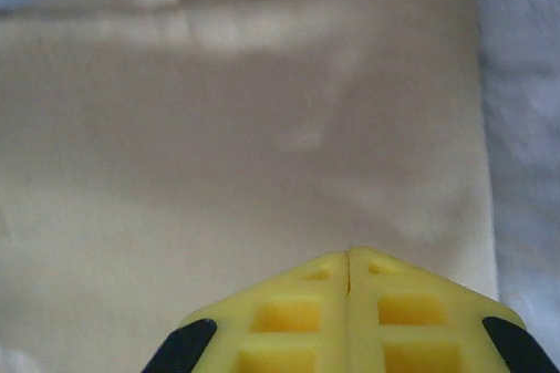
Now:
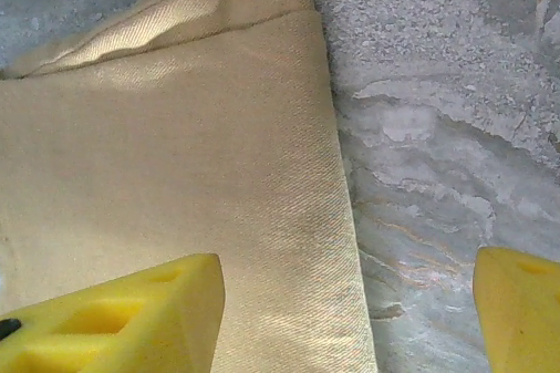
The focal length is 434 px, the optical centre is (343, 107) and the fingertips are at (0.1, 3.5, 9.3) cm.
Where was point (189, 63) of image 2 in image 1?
[307, 19]
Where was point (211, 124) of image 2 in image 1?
[333, 91]
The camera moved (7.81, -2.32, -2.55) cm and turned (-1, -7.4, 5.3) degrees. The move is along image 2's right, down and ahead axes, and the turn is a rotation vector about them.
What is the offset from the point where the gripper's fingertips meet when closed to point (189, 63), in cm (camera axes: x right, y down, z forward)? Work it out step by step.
In image 1: (307, 19)
Lens distortion: small
Without the rotation = (307, 19) rotated by (1, 7.4, -5.3) degrees = (355, 13)
Parallax in x = 355 - 189 = 166 px
Pixels from centre = 355 - 343 = 12 px
Depth = (focal length * move right - pixels from centre * move ahead) / parallax = (434 * 7.81 - 12 * (-2.55)) / 166 = (3389.54 - (-30.6)) / 166 = 3420.14 / 166 = 20.6 cm
Right of the camera = (x - centre x) * depth / focal length = (189 - 343) * 20.6 / 434 = -7.3 cm
Down from the camera = (y - centre y) * depth / focal length = (63 - 107) * 20.6 / 434 = -2.1 cm
From the fingertips = (right, down, depth) - fingertips = (-7.3, -2.1, 20.6) - (0.1, 3.5, 9.3) = (-7.4, -5.6, 11.3) cm
Would closing now pinch that exact spot? no
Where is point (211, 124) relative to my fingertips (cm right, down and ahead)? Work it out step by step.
In image 1: (333, 91)
Lens distortion: small
Without the rotation = (333, 91) rotated by (1, 7.4, -5.3) degrees = (387, 82)
Parallax in x = 387 - 211 = 176 px
Pixels from centre = 387 - 343 = 44 px
Depth = (focal length * move right - pixels from centre * move ahead) / parallax = (434 * 7.81 - 44 * (-2.55)) / 176 = (3389.54 - (-112.2)) / 176 = 3501.74 / 176 = 19.9 cm
Right of the camera = (x - centre x) * depth / focal length = (211 - 343) * 19.9 / 434 = -6.1 cm
Down from the camera = (y - centre y) * depth / focal length = (124 - 107) * 19.9 / 434 = 0.8 cm
From the fingertips = (right, down, depth) - fingertips = (-6.1, 0.8, 19.9) - (0.1, 3.5, 9.3) = (-6.2, -2.7, 10.6) cm
Would closing now pinch that exact spot? no
